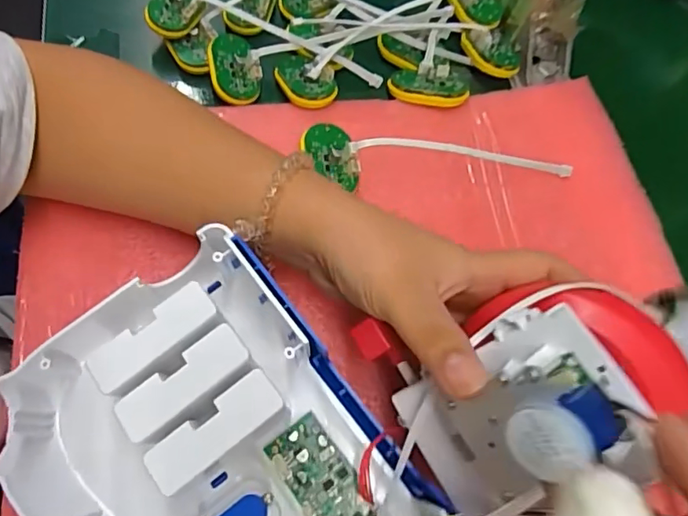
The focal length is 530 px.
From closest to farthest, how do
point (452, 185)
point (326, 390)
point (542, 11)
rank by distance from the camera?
point (326, 390)
point (452, 185)
point (542, 11)

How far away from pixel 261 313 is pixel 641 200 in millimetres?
259

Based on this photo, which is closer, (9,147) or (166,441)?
(166,441)

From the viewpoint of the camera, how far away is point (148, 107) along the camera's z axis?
0.909ft

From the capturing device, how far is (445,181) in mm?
351

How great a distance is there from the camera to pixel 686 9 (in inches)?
20.22

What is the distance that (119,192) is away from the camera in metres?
0.291

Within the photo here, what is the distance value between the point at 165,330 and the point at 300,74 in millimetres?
222

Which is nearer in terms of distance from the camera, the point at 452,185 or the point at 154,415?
the point at 154,415

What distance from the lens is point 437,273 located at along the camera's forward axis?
0.773ft

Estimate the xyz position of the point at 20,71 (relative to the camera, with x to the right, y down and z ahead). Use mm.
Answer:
(-166, -96, 244)

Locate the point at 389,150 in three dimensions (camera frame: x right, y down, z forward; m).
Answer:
(0.026, -0.066, 0.331)

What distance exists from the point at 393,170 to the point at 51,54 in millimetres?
213

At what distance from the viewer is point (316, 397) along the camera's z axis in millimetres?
271

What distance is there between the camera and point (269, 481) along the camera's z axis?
0.830 ft

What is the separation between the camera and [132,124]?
0.922ft

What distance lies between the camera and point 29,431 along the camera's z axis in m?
0.232

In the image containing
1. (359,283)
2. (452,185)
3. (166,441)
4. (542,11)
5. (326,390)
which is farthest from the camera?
(542,11)

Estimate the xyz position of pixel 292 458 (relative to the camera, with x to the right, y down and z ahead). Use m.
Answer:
(-0.026, 0.096, 0.258)

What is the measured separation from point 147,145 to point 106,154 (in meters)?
0.027

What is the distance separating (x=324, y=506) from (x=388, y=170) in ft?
0.639

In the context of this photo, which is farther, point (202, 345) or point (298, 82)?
point (298, 82)
